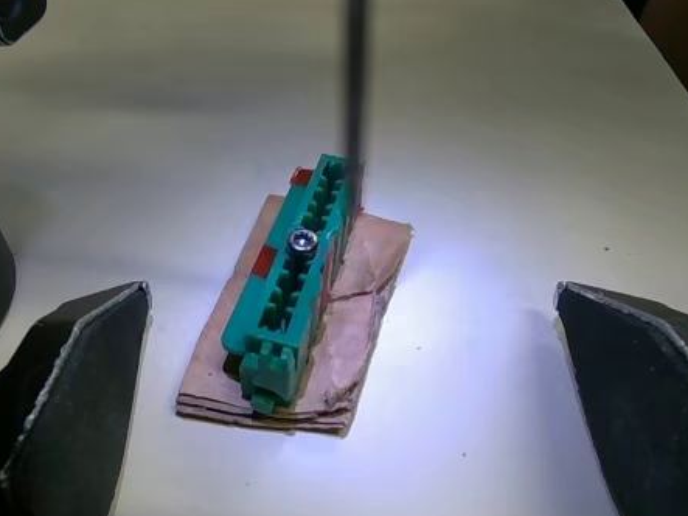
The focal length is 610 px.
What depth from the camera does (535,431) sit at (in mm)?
98

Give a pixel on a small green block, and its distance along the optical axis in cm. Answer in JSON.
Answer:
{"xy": [292, 278], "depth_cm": 9.7}

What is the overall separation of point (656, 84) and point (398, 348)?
120 mm

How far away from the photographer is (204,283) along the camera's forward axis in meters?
0.12

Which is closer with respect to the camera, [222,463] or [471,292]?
[222,463]

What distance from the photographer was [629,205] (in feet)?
0.45

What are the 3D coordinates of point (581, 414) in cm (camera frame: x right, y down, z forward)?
(3.8, 2.5, 10.0)

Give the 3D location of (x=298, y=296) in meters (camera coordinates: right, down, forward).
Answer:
(-0.007, 0.006, 0.092)

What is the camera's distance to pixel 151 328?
0.11 meters

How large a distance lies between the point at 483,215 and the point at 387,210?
0.067ft

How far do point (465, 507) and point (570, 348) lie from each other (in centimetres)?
3.1

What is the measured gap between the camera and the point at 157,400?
9.8 centimetres

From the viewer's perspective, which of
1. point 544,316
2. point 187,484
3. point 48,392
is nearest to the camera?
point 48,392

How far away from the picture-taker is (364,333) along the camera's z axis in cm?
10.4

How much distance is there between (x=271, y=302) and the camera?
9.1 centimetres

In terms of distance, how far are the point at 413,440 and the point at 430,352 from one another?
0.02 meters

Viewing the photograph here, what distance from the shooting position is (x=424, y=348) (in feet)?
0.36
